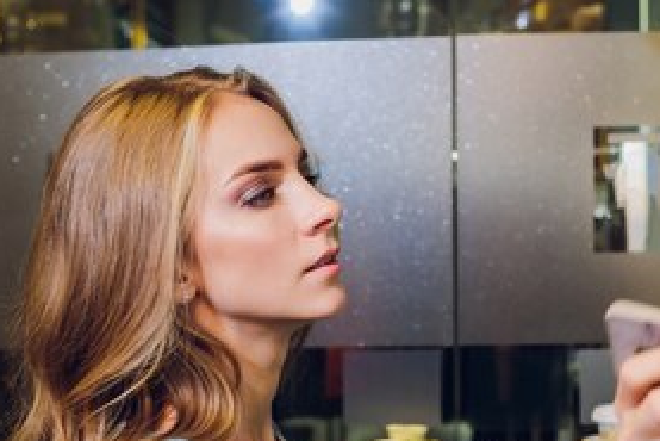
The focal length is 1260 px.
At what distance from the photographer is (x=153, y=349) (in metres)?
1.18

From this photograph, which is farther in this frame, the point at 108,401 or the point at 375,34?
the point at 375,34

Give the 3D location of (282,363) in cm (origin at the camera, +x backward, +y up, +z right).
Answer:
(-130, -15, -5)

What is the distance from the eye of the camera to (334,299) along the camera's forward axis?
1214 mm

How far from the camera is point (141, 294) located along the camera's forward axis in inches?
47.3

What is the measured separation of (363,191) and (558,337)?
479 mm

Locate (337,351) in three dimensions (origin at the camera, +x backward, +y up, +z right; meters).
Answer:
(-2.55, -0.27, 0.01)

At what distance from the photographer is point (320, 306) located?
1.21 m

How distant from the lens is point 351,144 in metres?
2.51

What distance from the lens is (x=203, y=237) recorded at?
1.21 m

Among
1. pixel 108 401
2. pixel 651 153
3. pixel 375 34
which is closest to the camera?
pixel 108 401

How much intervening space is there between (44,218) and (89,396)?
0.70ft

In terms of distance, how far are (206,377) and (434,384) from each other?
137 centimetres

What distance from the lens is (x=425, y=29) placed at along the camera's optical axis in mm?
2755

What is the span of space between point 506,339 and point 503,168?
0.33 meters

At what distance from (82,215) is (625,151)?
54.8 inches

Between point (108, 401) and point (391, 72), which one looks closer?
point (108, 401)

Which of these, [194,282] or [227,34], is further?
[227,34]

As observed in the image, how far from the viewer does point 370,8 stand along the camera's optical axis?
2821 mm

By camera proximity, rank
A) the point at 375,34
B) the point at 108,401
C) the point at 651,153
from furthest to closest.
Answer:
the point at 375,34
the point at 651,153
the point at 108,401

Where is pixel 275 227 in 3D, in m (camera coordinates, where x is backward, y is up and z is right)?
(-1.22, -0.01, -0.05)

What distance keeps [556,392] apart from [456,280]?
30 centimetres

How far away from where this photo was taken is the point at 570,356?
95.2 inches
